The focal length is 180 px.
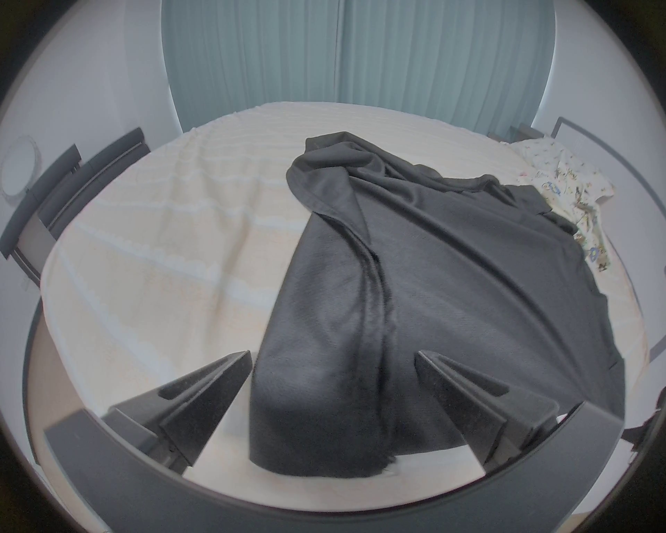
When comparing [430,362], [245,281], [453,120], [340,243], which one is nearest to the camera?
[430,362]

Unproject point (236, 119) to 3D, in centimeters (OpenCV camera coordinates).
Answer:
(-39.8, -60.7, 55.9)

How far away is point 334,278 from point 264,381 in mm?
77

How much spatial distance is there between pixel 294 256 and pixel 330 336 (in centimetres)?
6.5

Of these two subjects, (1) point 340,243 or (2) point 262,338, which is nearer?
(2) point 262,338

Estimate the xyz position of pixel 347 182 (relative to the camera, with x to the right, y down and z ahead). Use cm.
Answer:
(1.7, -9.4, 19.1)

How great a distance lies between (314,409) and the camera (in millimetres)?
73

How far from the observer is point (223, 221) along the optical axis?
161mm

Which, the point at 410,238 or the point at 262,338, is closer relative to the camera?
the point at 262,338

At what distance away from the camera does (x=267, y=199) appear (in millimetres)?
186

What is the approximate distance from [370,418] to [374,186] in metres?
0.199

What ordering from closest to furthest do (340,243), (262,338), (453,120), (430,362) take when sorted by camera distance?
(430,362) < (262,338) < (340,243) < (453,120)

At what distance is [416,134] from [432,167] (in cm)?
28.7

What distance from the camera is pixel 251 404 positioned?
0.247 feet

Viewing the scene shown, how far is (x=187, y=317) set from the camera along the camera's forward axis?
0.104 m

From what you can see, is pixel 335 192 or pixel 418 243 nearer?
pixel 418 243

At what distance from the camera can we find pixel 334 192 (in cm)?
18.2

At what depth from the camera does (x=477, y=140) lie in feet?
2.057

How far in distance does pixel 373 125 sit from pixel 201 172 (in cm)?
48.8

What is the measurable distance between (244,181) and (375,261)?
7.87 inches

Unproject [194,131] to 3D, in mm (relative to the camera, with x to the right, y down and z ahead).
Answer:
(-525, -512, 475)

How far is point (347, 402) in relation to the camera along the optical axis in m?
0.077

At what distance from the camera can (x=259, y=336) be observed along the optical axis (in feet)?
0.333
